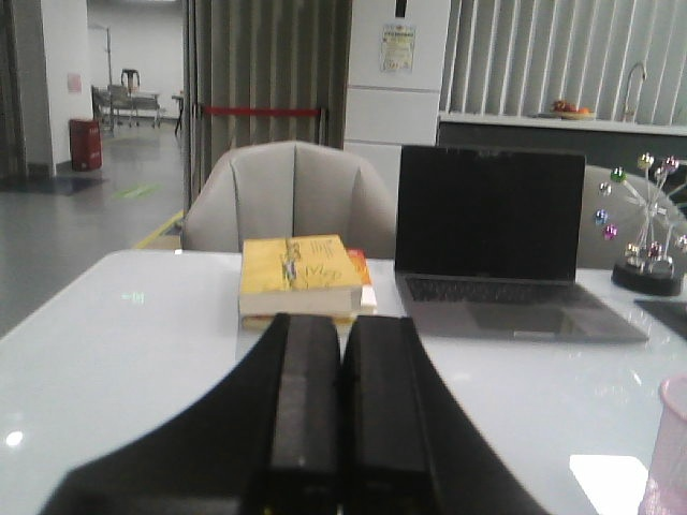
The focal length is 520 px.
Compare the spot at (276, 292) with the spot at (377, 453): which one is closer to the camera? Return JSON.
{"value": "spot at (377, 453)"}
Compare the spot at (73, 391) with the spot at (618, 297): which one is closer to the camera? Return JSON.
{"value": "spot at (73, 391)"}
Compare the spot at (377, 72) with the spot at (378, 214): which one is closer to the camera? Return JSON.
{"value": "spot at (378, 214)"}
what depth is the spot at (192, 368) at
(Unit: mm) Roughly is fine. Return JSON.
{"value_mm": 549}
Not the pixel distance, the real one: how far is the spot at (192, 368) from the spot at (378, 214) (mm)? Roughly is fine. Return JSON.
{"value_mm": 667}
